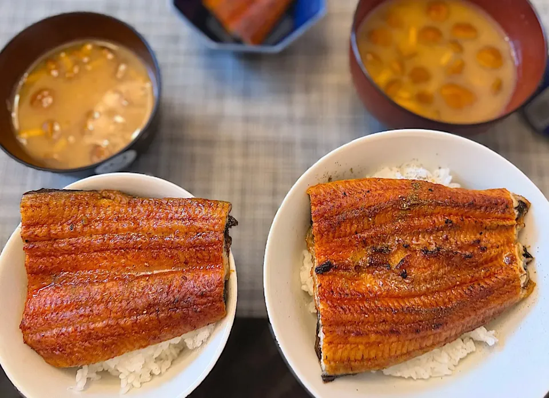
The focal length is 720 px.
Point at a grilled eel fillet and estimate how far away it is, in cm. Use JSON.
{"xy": [409, 267], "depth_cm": 40.8}
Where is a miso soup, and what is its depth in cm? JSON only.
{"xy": [82, 104], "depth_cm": 48.5}
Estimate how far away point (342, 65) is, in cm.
52.4
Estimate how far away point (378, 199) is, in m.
0.41
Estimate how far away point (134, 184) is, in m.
0.43
